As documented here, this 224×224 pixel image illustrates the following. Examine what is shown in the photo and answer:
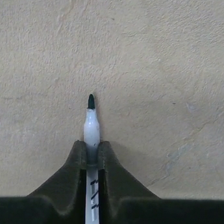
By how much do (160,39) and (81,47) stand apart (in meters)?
0.038

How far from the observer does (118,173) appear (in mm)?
98

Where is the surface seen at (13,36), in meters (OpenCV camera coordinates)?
(-0.049, -0.037, 0.136)

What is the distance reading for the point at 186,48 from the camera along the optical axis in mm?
135

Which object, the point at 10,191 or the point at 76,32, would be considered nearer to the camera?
the point at 76,32

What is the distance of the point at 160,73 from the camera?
13.9 cm

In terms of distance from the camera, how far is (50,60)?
5.46 inches

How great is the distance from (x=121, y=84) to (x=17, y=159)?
0.072 metres

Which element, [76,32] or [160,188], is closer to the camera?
[76,32]

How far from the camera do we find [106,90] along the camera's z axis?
142mm

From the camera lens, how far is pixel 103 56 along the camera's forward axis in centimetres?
13.7

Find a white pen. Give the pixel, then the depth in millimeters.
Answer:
(91, 124), 143 millimeters

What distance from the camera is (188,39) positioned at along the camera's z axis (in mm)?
134

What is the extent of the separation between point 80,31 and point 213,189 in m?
0.110

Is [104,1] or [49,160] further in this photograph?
[49,160]

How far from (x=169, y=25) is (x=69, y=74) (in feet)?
0.174

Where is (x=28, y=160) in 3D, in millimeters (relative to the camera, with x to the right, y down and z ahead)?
(-47, 27, 155)

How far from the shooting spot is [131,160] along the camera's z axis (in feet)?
0.501
